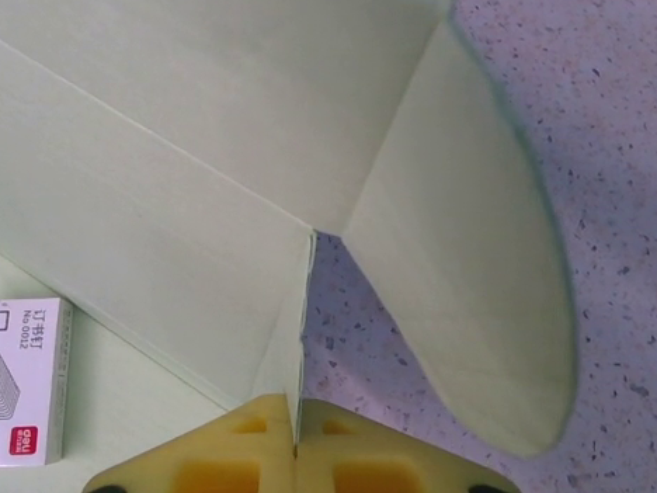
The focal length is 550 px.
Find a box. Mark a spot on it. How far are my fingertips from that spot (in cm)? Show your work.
Where the fingertips would meet: pixel (295, 427), depth ~ 9.3 cm
Box: pixel (18, 357), depth ~ 18.3 cm
Ahead = object depth - fingertip depth = 18.3 - 9.3 = 9.0 cm
Right of the fingertips ~ -9.1 cm
Down from the fingertips ~ 1.0 cm
Total distance = sqrt(ahead**2 + right**2 + down**2) = sqrt(9.0**2 + (-9.1)**2 + 1.0**2) = 12.8 cm
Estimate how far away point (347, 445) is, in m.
0.073
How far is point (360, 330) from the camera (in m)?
0.211
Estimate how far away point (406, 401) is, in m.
0.204
